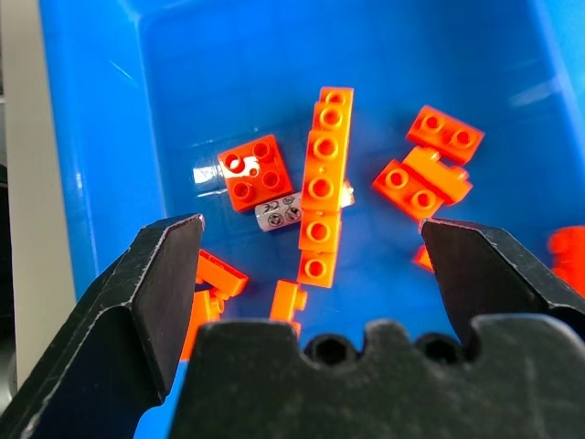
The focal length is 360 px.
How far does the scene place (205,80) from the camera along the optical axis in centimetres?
19.4

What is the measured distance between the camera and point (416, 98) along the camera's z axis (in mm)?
180

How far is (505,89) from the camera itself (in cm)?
17.4

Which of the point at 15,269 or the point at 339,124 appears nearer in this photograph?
the point at 339,124

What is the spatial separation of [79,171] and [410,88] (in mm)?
156

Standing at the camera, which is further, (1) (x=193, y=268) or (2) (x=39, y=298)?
(2) (x=39, y=298)

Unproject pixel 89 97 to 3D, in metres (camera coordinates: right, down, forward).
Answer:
(-0.083, -0.051, 0.149)

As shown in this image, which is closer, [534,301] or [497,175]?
[534,301]

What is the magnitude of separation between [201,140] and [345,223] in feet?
0.29

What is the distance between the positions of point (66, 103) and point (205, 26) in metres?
0.09

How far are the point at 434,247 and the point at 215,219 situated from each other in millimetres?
116

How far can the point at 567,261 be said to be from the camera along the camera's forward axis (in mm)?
153

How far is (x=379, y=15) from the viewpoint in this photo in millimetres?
188

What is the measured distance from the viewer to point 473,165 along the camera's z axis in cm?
17.2

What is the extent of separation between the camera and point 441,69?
18.0cm

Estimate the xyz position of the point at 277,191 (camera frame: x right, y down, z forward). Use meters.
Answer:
(-0.005, -0.013, 0.173)

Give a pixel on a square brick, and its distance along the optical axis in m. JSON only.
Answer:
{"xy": [255, 172], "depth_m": 0.178}

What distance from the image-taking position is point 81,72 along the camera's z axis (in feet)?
0.49
